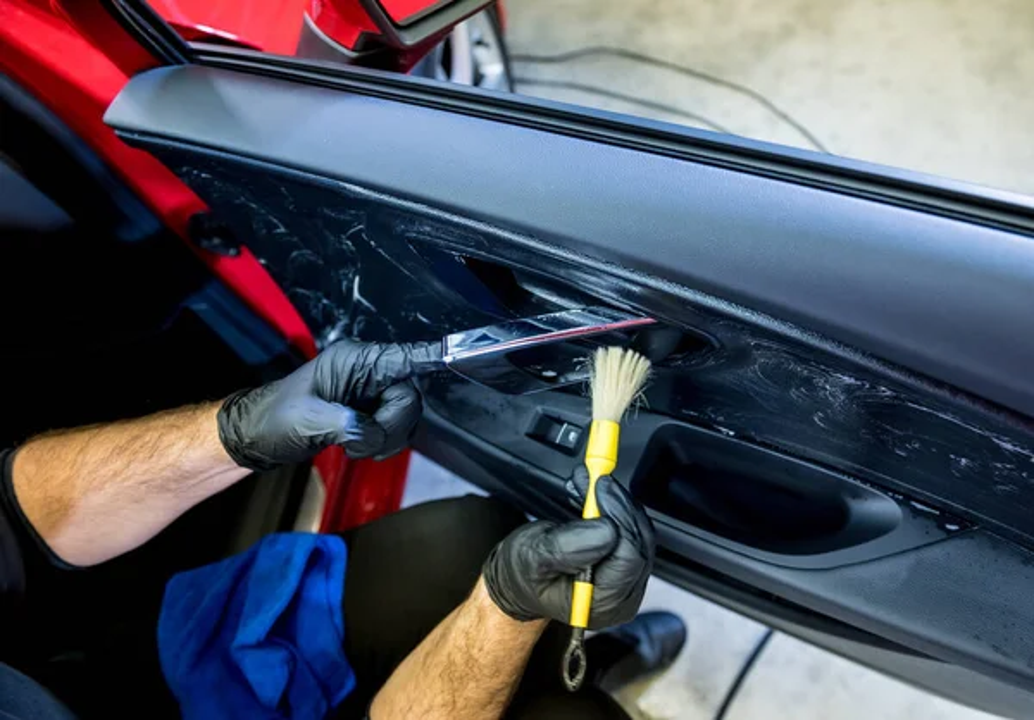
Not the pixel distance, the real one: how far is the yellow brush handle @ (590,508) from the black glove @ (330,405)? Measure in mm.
approx. 224mm

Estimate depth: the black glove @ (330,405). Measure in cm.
approx. 85.0cm

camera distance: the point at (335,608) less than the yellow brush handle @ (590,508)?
no

